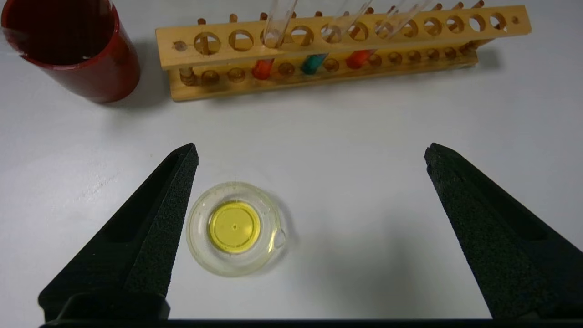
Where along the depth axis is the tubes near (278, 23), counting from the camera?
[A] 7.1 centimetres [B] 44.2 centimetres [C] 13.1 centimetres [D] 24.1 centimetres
[D]
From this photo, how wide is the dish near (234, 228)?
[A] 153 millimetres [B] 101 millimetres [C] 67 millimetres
[B]
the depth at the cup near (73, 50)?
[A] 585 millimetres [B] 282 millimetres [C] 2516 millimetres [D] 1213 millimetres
[B]
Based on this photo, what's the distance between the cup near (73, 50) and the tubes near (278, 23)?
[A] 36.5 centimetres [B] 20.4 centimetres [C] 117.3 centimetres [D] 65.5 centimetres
[B]
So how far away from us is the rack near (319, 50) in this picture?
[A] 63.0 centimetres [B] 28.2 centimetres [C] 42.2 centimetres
[B]
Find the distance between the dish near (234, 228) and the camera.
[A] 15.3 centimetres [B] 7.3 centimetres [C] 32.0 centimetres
[C]
